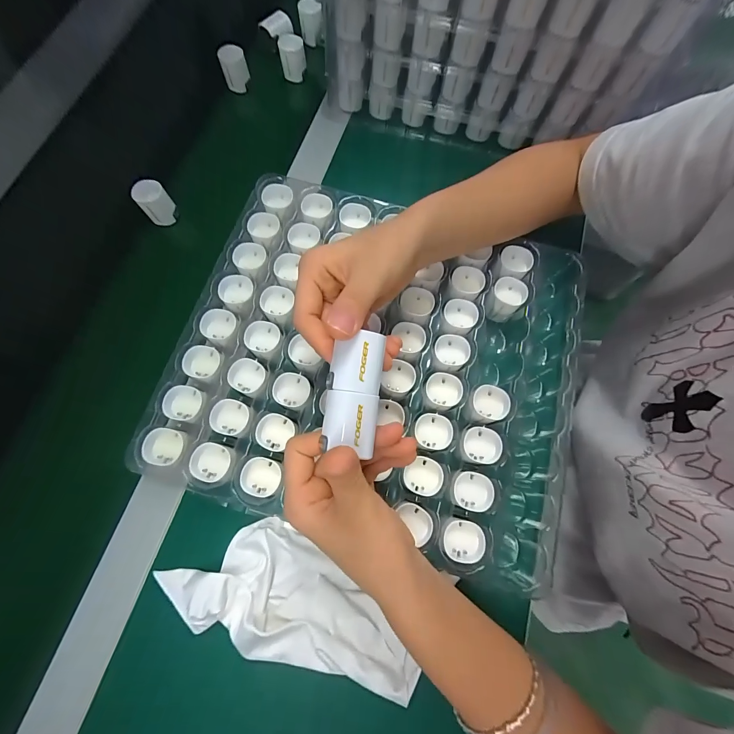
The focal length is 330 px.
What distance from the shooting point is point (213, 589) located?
0.25 metres

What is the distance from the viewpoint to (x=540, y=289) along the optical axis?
0.36 metres

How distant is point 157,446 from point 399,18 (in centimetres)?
42.7

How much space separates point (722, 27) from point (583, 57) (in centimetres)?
9.6

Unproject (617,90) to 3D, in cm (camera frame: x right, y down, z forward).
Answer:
(24.1, -26.5, 32.1)

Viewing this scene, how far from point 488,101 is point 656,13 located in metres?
0.14

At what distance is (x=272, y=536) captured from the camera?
0.880 ft

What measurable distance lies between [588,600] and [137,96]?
0.88 metres

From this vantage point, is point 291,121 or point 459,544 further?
point 291,121

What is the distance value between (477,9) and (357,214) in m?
0.19

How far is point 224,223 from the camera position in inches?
27.05

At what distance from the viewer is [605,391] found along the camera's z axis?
33.4 centimetres

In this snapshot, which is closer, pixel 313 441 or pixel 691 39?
pixel 313 441

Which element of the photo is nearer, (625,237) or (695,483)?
(695,483)

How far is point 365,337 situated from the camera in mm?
189

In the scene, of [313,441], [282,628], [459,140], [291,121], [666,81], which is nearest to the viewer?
[313,441]

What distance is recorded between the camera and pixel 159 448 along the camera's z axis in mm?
268

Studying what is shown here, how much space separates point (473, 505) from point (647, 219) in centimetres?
26.1

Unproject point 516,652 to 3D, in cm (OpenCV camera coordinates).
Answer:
(9.8, 18.7, 21.9)

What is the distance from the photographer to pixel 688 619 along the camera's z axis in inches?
8.33

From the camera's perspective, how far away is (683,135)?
0.728 ft

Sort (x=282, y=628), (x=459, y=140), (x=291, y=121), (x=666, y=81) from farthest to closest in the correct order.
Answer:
(x=291, y=121), (x=459, y=140), (x=666, y=81), (x=282, y=628)

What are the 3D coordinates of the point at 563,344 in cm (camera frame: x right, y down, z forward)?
(18.5, -2.2, 31.5)
